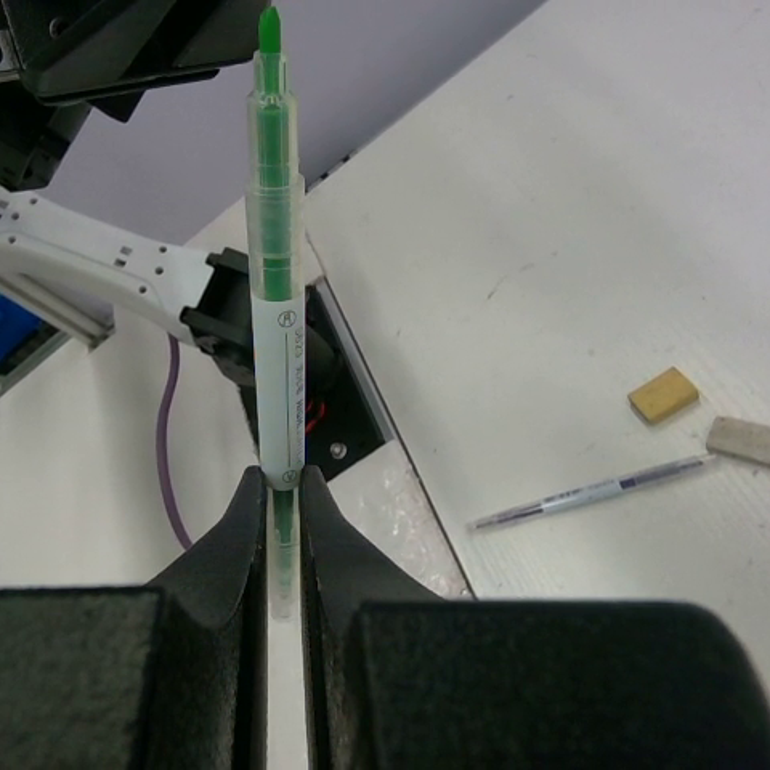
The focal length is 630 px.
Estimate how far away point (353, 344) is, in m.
0.55
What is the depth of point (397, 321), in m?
0.54
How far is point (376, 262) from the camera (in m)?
0.58
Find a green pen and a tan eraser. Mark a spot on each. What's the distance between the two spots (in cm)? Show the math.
Green pen: at (276, 183), depth ~ 10.5 cm
Tan eraser: at (669, 392), depth ~ 37.9 cm
Difference in the image plane ~ 23.4 cm
Depth difference = 37.9 - 10.5 = 27.4 cm
Total distance = sqrt(difference in the image plane**2 + depth difference**2) = sqrt(23.4**2 + 27.4**2) = 36.0 cm
